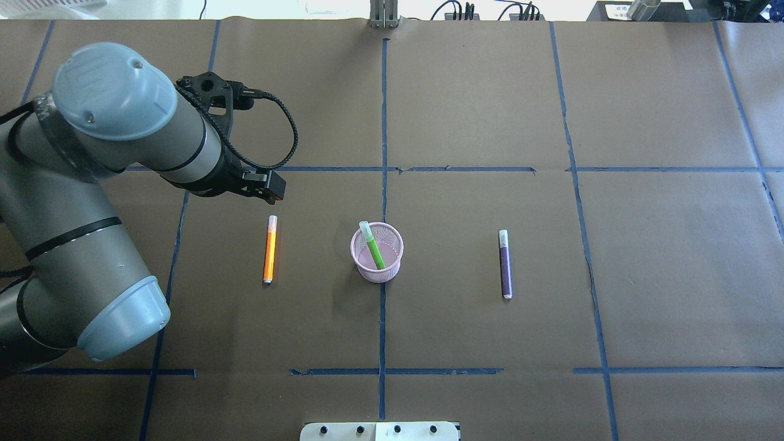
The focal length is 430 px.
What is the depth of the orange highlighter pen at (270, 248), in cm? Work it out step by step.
Edge pixels: (267, 283), (274, 214)
True span ≈ 13.7 cm
Span in the image = √((274 - 267)² + (283 - 214)²) = 69 px
Depth = focal length · true span / span in the image = 430 · 13.7 / 69 = 85.4 cm
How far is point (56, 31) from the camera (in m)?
1.021
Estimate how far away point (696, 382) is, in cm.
75.5
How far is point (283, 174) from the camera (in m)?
0.891
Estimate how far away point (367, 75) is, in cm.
98.1
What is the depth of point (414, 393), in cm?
74.2
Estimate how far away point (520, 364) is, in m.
0.764
